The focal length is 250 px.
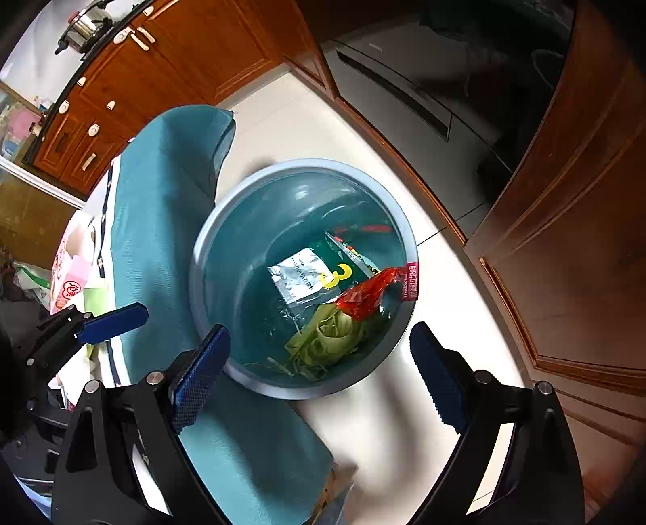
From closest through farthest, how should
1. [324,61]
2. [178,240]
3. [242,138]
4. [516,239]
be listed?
[178,240]
[516,239]
[324,61]
[242,138]

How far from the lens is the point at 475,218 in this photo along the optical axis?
381 millimetres

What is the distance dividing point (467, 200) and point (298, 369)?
38.1cm

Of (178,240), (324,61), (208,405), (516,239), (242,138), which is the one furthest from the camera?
(242,138)

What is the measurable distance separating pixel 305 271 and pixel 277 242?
0.196ft

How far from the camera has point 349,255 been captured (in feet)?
1.22

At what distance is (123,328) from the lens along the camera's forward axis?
130mm

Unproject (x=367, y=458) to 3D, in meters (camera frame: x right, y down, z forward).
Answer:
(0.124, 0.518, 0.487)

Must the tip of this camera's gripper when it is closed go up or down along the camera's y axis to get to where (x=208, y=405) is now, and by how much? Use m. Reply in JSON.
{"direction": "down", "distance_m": 0.076}

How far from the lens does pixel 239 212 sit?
27.7 centimetres

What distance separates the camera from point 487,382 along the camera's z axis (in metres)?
0.06

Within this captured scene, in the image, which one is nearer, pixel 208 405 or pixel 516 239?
pixel 208 405

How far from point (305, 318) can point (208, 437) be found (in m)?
0.22

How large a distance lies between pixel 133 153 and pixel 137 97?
2.574 ft

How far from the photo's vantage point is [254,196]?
0.892 feet

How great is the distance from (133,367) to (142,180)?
0.23 metres

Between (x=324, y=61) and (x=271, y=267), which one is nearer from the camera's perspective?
(x=271, y=267)

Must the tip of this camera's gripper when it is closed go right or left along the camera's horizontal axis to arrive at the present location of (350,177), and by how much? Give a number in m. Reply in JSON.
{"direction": "right", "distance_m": 0.028}

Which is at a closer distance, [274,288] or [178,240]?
[178,240]

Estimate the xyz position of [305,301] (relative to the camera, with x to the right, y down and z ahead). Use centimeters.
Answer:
(-2.0, 5.7, 34.5)

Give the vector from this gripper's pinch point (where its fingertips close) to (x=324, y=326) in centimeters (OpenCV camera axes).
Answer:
(0.4, 3.7, 14.2)

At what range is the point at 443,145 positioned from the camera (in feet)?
1.11

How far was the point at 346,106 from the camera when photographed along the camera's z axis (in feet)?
2.16

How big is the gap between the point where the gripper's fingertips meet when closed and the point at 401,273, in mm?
105

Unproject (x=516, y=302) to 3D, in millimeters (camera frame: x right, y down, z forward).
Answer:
(366, 79, 350)

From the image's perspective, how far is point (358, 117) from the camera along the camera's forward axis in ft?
2.08
